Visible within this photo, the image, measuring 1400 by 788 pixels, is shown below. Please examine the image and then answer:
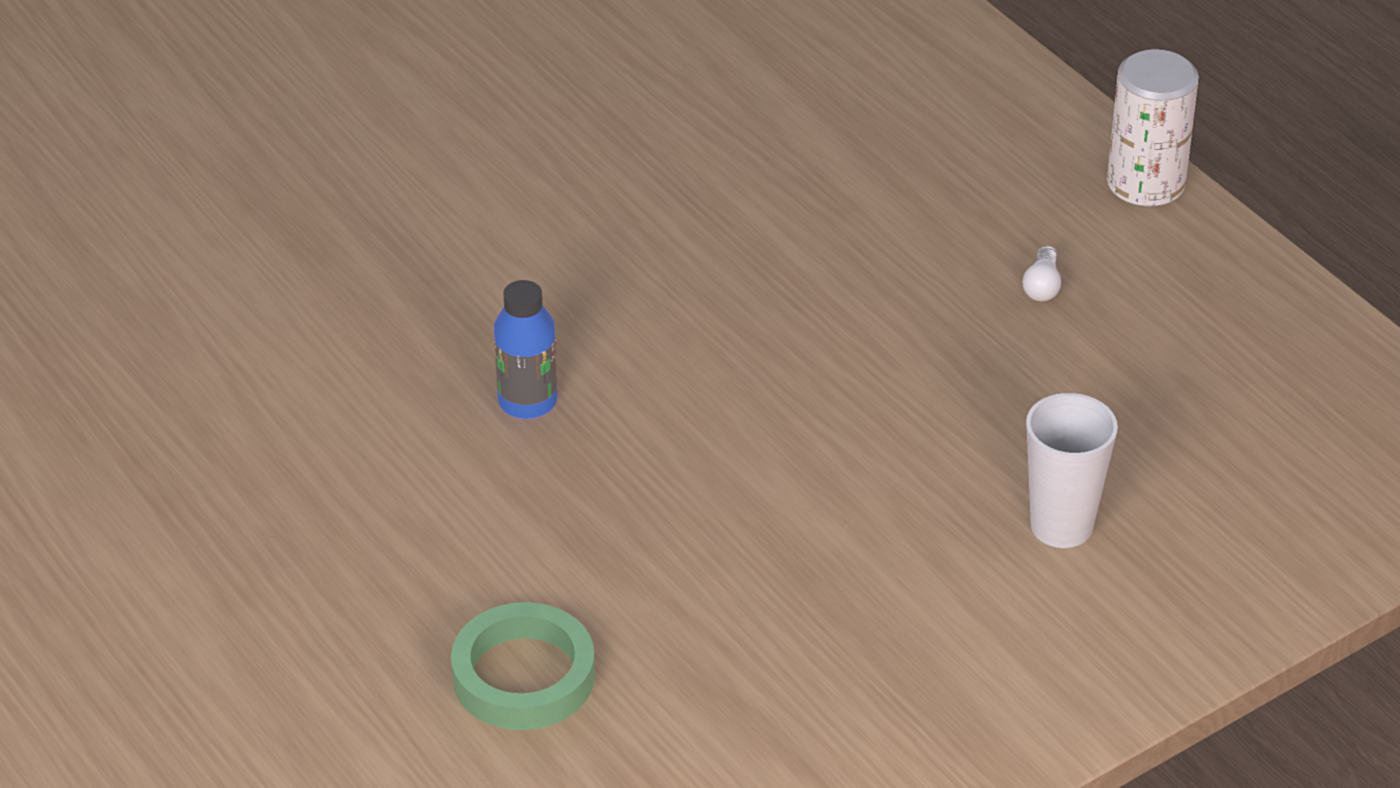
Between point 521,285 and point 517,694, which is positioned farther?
point 521,285

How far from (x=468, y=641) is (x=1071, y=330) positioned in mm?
595

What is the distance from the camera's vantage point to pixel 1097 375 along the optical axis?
110.05 inches

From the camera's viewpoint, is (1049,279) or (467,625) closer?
(467,625)

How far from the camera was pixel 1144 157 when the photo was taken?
290.6 centimetres

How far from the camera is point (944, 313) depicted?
2849 mm

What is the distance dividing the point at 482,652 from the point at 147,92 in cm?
74.0

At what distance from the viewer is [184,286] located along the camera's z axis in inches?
113.15

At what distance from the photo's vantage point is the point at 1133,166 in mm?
2917

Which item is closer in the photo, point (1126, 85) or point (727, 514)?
point (727, 514)

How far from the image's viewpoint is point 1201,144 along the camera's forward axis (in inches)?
165.14

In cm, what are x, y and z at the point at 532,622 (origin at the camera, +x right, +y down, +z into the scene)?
(-12.3, 16.8, 257.5)

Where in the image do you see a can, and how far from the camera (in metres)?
(1152, 127), 2.884 metres

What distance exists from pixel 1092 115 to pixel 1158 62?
15.2 centimetres

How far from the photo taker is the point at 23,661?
257.1 centimetres

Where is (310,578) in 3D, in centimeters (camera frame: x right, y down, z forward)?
(-29.3, 13.9, 263.2)

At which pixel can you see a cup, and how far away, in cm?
(1067, 465), 258.3 cm

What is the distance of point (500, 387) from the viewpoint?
2751mm

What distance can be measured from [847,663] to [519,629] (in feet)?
0.80
